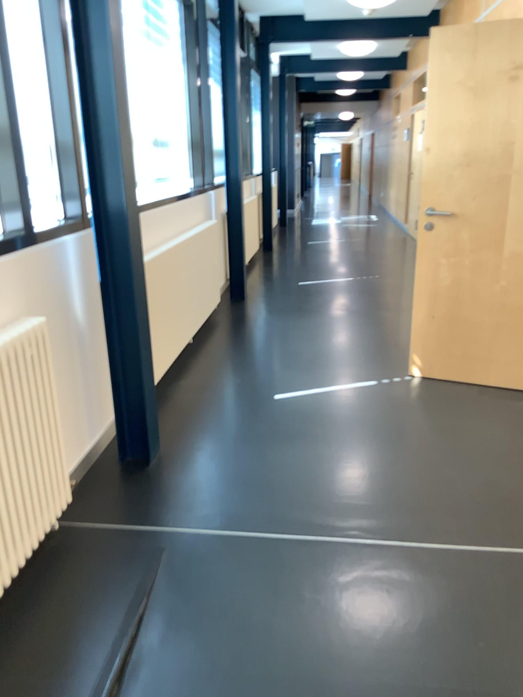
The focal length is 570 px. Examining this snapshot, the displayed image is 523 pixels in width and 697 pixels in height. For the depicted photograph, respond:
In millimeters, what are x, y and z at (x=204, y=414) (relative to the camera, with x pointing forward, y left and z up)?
(3285, 322, -419)

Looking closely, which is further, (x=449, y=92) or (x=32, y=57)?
(x=449, y=92)

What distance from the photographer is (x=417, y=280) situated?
3492 millimetres

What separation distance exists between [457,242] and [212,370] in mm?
1767

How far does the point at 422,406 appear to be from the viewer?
3283 mm

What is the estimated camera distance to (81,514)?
91.3 inches

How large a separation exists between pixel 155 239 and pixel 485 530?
2456mm

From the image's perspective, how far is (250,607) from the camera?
1.86 metres

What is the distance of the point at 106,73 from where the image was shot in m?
2.21

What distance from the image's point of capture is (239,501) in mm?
2420

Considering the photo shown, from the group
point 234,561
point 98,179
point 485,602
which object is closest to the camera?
point 485,602

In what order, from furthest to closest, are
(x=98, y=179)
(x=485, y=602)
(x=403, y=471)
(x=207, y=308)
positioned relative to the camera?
(x=207, y=308)
(x=403, y=471)
(x=98, y=179)
(x=485, y=602)

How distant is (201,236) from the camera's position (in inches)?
182

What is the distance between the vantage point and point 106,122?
2.26 meters

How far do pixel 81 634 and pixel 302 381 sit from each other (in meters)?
2.20

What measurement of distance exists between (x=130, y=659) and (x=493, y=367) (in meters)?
2.61

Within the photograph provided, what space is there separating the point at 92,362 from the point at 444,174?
7.16 ft

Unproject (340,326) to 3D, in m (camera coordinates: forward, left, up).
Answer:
(4.70, -0.66, 0.12)

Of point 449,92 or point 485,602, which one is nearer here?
point 485,602

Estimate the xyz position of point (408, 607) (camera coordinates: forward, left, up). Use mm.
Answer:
(1845, -478, -859)

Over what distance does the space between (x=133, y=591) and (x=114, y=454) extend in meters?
0.95

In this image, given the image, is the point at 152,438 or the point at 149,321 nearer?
the point at 152,438

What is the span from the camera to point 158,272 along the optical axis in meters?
3.49
